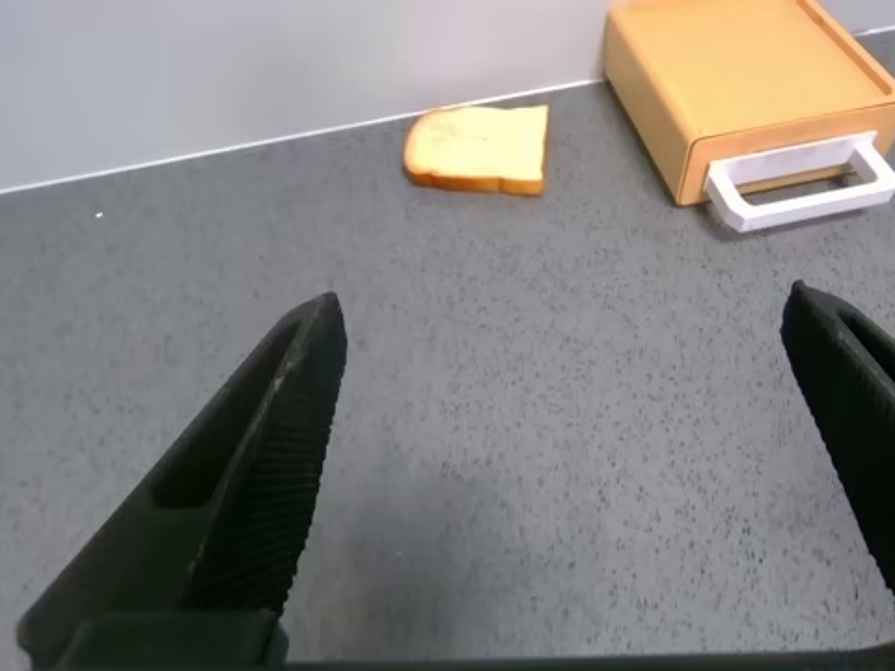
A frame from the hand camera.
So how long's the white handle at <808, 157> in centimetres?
approximately 14.9 cm

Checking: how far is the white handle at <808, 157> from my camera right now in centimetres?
approximately 50.5 cm

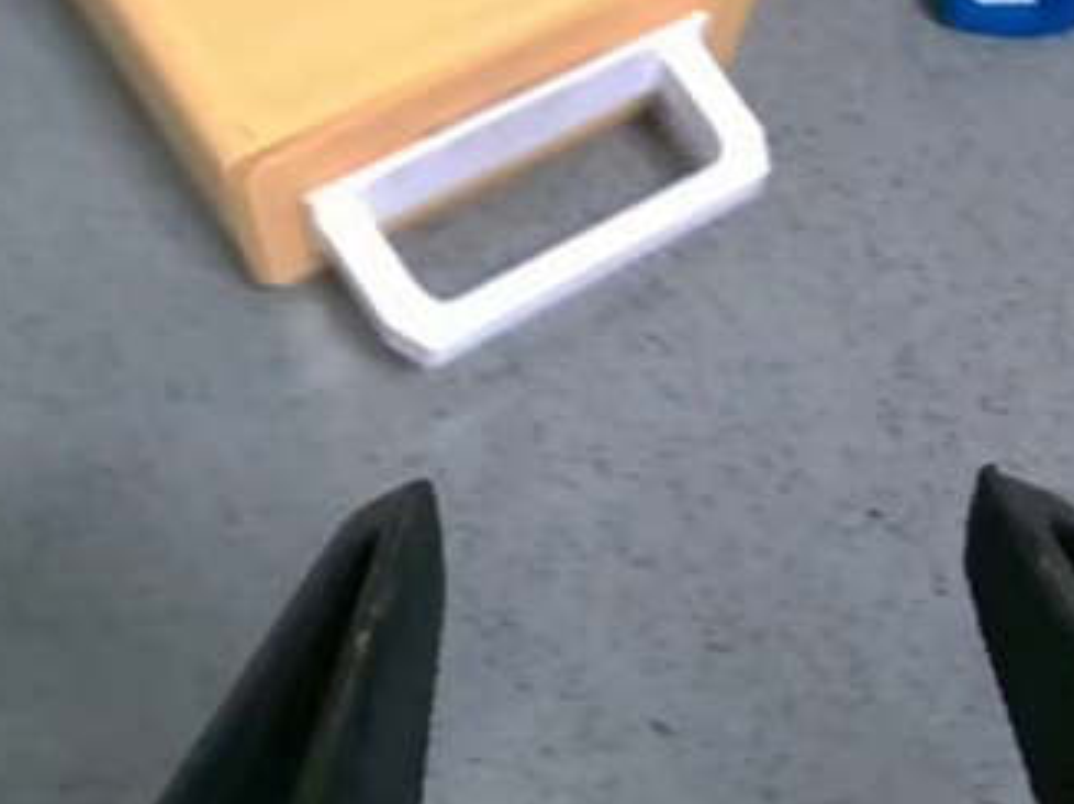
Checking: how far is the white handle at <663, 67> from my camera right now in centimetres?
approximately 36.3 cm

